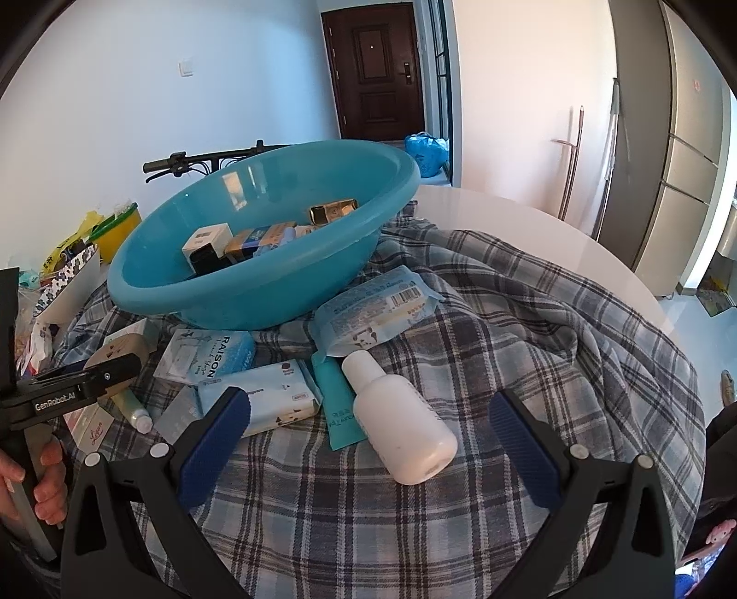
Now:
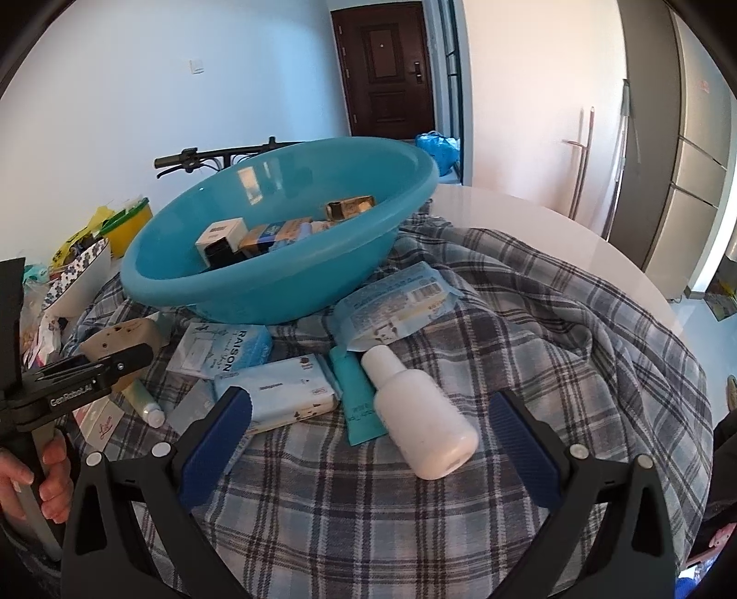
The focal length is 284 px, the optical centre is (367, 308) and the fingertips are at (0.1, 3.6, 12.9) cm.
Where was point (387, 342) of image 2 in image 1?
[367, 347]
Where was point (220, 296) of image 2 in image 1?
[205, 303]
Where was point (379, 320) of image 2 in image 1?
[358, 325]
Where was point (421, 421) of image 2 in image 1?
[400, 427]
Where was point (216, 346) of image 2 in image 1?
[200, 352]
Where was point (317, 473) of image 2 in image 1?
[299, 478]
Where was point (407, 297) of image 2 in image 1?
[386, 302]
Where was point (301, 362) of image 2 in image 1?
[282, 368]
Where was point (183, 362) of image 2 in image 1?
[169, 368]
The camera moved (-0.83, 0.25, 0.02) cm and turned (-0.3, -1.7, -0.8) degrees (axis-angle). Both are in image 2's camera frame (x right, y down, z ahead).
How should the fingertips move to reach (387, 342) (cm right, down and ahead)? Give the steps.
Same point in image 1: (367, 347)
Lens distortion: small
Corrected for the turn = (367, 347) rotated by (0.3, 1.7, 0.8) degrees = (375, 346)
Parallax in x = 375 - 387 = -12 px
Pixels from centre = 375 - 367 = 8 px
Depth = (focal length × move right - pixels from centre × move ahead) / parallax = (284 × (-0.83) - 8 × 0.02) / (-12) = (-235.72 - 0.16) / (-12) = -235.88 / (-12) = 19.7 cm
Right of the camera = (x - centre x) × depth / focal length = (387 - 367) × 19.7 / 284 = 1.4 cm
Down from the camera = (y - centre y) × depth / focal length = (342 - 308) × 19.7 / 284 = 2.4 cm
From the fingertips = (right, down, depth) - fingertips = (1.4, 2.4, 19.7) - (0.1, 3.6, 12.9) = (1.3, -1.2, 6.8) cm
Between the fingers? no
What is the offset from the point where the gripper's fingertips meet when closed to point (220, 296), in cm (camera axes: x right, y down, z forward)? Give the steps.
Same point in image 1: (205, 303)
Lens distortion: too large to triangulate
Depth by eye ≈ 14.7 cm
Right of the camera ≈ -8.4 cm
Down from the camera ≈ -0.7 cm
From the fingertips = (right, down, depth) - fingertips = (-8.4, -0.7, 14.7) - (0.1, 3.6, 12.9) = (-8.5, -4.3, 1.8) cm
Between the fingers? no
